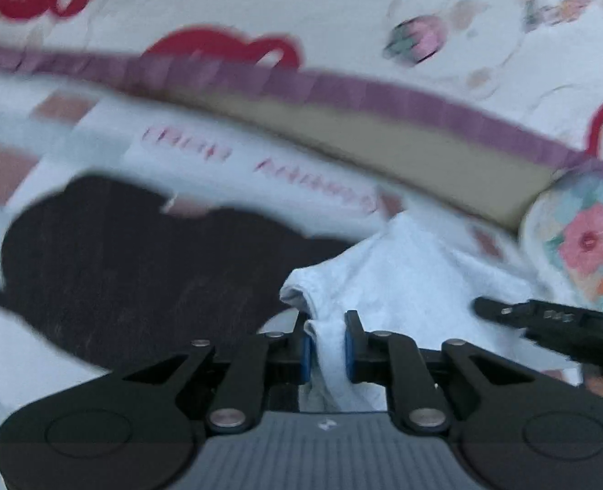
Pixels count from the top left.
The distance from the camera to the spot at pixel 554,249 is 553 mm.
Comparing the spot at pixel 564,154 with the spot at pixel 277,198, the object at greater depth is the spot at pixel 564,154.
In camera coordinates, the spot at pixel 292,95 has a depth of 392 mm.
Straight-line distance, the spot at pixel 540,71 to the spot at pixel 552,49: 45 mm.
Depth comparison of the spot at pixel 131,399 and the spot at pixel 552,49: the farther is the spot at pixel 552,49.
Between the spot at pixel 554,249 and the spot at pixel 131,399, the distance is 736 mm.
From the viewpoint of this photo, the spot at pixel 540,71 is 358 mm away.
